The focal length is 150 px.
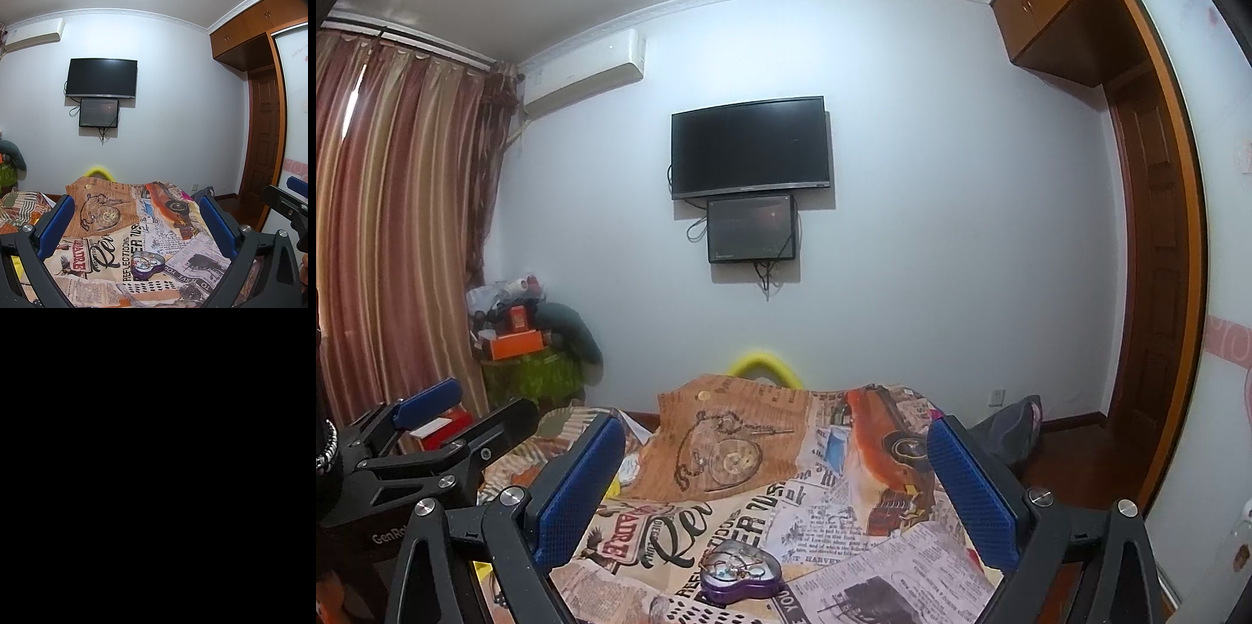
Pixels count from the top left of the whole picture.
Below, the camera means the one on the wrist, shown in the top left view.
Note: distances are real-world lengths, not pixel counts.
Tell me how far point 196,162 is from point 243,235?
1.893m

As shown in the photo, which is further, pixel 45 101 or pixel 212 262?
pixel 45 101

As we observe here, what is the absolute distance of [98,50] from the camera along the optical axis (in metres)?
1.328

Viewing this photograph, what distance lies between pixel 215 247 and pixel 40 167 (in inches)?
69.09

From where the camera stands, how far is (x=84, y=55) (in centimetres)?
129.5

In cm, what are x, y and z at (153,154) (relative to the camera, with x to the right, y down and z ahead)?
(-1.1, 0.8, 171.1)

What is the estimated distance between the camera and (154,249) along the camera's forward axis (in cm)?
44.6

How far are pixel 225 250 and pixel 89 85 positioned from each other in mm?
1606

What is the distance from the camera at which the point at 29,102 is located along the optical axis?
1198 millimetres

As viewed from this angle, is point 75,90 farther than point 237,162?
No

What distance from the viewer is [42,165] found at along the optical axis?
1.359 metres

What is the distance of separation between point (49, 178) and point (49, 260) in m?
1.408

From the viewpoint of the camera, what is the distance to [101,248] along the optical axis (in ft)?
1.369

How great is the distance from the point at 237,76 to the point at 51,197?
2.765 meters

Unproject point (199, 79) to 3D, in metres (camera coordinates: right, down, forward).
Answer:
(0.592, -0.939, 1.719)

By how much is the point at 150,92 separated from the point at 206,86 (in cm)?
76.8

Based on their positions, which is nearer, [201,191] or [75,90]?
[75,90]

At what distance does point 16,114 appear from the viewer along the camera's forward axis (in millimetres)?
1156

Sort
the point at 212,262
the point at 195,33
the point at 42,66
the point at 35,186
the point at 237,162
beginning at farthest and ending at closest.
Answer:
1. the point at 237,162
2. the point at 195,33
3. the point at 35,186
4. the point at 42,66
5. the point at 212,262

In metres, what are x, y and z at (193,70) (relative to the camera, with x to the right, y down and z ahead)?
(0.532, -1.051, 1.680)

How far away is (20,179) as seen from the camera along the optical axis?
50.50 inches

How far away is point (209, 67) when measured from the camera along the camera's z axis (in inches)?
68.38

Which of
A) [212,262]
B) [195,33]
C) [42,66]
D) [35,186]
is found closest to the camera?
[212,262]
